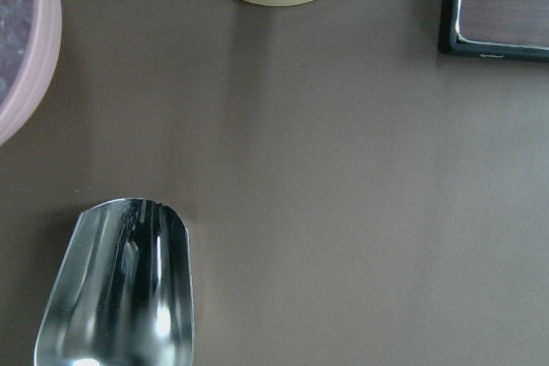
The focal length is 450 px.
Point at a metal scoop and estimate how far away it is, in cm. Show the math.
Pixel: (119, 303)
Edges: (45, 307), (193, 351)
Span in pixels = √((193 − 45)² + (351 − 307)²) = 154 px
Physical span ≈ 9.6 cm
Distance from the camera = focal length × physical span / span in pixels = 450 × 9.6 / 154 = 28.1 cm
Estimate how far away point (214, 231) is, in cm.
31.8
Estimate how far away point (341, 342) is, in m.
0.333
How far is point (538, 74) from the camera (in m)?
0.319
